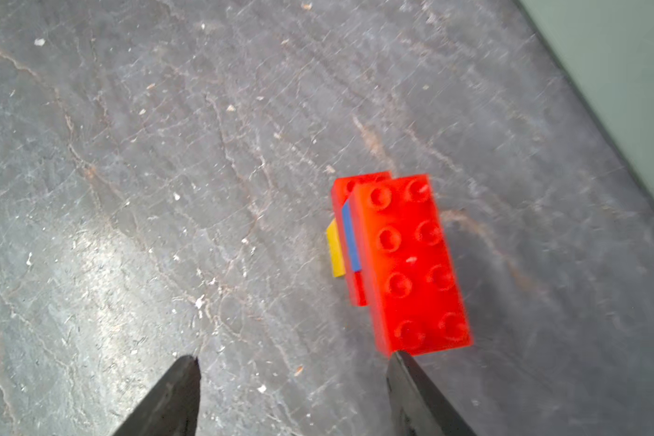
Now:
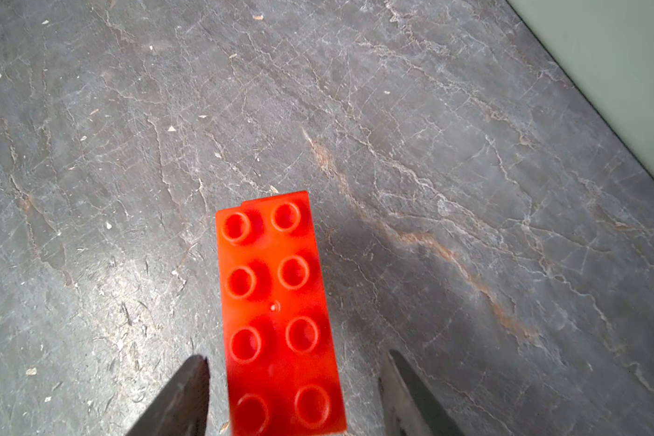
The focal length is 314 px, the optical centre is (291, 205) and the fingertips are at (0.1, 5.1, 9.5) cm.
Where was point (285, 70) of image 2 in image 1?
[334, 60]
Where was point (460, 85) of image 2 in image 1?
[486, 85]
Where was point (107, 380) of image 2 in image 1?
[189, 334]
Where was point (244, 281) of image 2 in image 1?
[391, 239]
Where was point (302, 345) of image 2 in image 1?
[442, 285]
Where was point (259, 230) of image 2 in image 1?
[398, 200]
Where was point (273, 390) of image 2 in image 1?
[422, 318]
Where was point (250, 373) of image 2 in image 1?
[403, 305]
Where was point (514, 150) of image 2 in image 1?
[529, 144]
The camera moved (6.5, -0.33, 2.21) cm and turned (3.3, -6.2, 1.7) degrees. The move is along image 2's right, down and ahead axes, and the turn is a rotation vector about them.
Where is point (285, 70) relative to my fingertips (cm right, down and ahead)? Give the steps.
Same point in image 1: (334, 60)
Lens distortion: small
With the camera's turn undone = (334, 60) rotated by (-3.3, 6.2, -1.7) degrees = (364, 77)
Shift in x = 364 - 285 = 79 px
Pixels from centre = 364 - 291 = 73 px
Depth = (focal length × move right - pixels from centre × move ahead) / shift = (314 × 6.5 - 73 × 2.21) / 79 = (2041 - 161.33) / 79 = 1879.67 / 79 = 23.8 cm
Right of the camera ≈ -0.5 cm
Down from the camera ≈ -9.5 cm
From the fingertips = (right, down, depth) - fingertips = (-0.5, -9.5, 23.8) - (0.1, 5.1, 9.5) = (-0.6, -14.6, 14.3) cm
Between the fingers? no
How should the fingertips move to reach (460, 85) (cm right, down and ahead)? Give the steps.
Same point in image 1: (486, 85)
Lens distortion: small
With the camera's turn undone = (486, 85) rotated by (-3.3, 6.2, -1.7) degrees = (528, 91)
Shift in x = 528 - 460 = 68 px
Pixels from centre = 528 - 291 = 237 px
Depth = (focal length × move right - pixels from centre × move ahead) / shift = (314 × 6.5 - 237 × 2.21) / 68 = (2041 - 523.77) / 68 = 1517.23 / 68 = 22.3 cm
Right of the camera ≈ 11.9 cm
Down from the camera ≈ -7.9 cm
From the fingertips = (right, down, depth) - fingertips = (11.9, -7.9, 22.3) - (0.1, 5.1, 9.5) = (11.8, -13.0, 12.8) cm
Between the fingers? no
